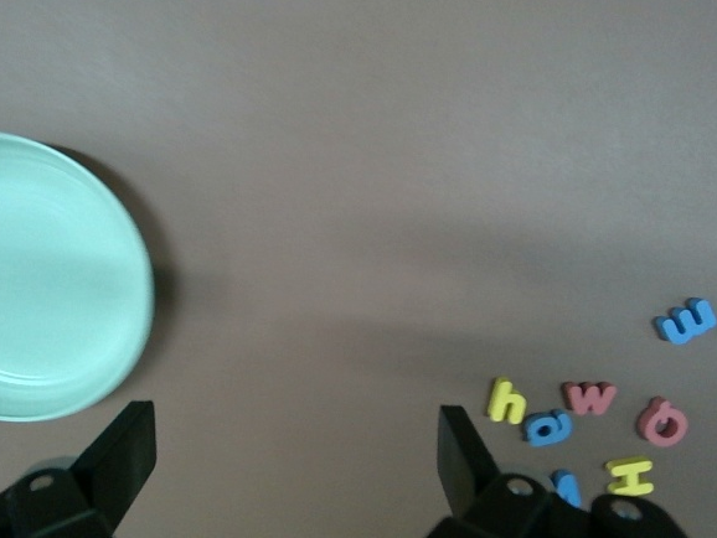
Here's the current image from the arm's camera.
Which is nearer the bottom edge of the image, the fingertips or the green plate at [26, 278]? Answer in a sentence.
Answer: The fingertips are nearer the bottom of the image than the green plate at [26, 278].
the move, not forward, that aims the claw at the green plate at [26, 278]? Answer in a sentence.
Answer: Move 204 millimeters to the left and 24 millimeters up to align with the green plate at [26, 278].
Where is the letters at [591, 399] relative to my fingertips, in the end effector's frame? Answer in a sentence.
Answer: Shift 212 millimeters to the right, 73 millimeters down and 196 millimeters forward.
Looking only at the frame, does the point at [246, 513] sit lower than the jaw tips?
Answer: Yes.
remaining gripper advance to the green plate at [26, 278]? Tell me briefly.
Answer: The green plate at [26, 278]: 177 millimeters.
